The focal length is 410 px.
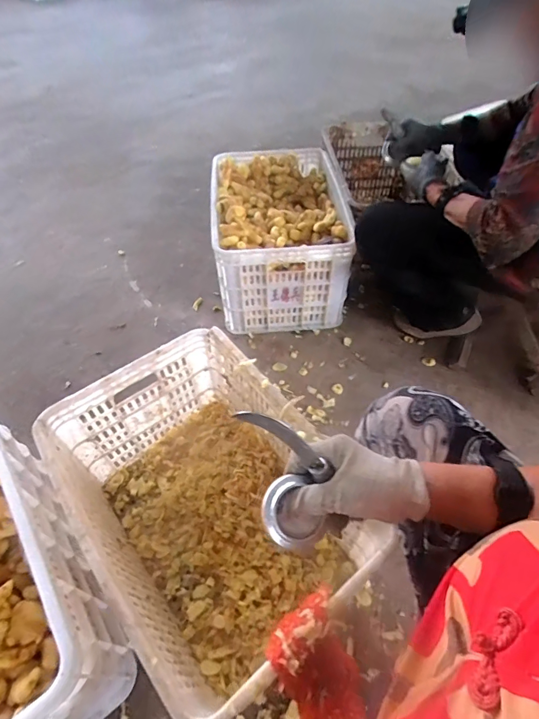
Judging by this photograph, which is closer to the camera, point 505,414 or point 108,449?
point 108,449

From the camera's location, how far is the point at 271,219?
1.038 m

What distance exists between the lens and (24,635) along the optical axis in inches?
24.02

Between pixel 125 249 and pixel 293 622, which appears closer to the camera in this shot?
pixel 293 622

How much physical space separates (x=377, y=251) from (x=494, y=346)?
36.4 cm

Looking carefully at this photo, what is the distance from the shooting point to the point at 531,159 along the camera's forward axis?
2.100 feet

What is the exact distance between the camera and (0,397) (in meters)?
1.050

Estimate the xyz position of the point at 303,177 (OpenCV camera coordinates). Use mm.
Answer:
(98, -531, 1185)

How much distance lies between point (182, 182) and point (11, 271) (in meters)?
0.633

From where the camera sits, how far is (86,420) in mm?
752

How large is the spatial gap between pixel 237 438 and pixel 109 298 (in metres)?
0.666

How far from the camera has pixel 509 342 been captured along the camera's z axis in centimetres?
95.4

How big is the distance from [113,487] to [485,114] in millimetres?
1130

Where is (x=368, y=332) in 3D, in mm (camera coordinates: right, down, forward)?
(272, -74, 1117)

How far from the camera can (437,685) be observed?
0.228 metres

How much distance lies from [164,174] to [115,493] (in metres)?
1.075

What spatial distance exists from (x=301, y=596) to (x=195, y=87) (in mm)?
1701

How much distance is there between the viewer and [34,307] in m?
1.214

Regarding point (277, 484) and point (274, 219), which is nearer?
point (277, 484)

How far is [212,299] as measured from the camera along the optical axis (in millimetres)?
1227

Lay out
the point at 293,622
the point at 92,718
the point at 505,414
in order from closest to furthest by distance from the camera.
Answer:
the point at 293,622
the point at 92,718
the point at 505,414

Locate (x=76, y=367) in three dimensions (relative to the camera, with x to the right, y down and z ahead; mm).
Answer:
(-498, 21, 1049)

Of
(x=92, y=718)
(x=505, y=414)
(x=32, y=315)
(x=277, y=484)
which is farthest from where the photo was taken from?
(x=32, y=315)
